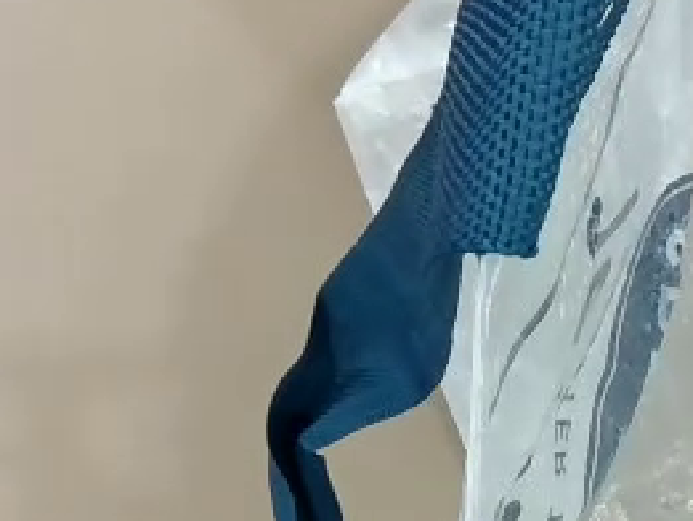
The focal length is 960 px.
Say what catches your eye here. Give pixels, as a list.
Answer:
- navy handle (458, 206)

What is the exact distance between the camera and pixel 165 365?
374 mm

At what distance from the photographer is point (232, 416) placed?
1.229ft

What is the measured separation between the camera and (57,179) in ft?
1.232

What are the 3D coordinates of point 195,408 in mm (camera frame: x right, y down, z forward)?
(-60, 57, 373)

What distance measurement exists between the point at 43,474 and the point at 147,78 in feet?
0.533

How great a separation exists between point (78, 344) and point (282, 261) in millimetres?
87

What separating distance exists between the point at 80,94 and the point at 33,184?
41mm

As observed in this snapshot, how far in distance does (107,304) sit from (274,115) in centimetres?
10.0

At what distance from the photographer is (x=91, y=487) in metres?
0.367

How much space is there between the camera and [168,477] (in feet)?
1.215

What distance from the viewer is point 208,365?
375 millimetres

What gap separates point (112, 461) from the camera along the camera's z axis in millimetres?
369

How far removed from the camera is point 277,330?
0.379 m

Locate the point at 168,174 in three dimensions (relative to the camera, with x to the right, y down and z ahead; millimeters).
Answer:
(-71, -35, 380)
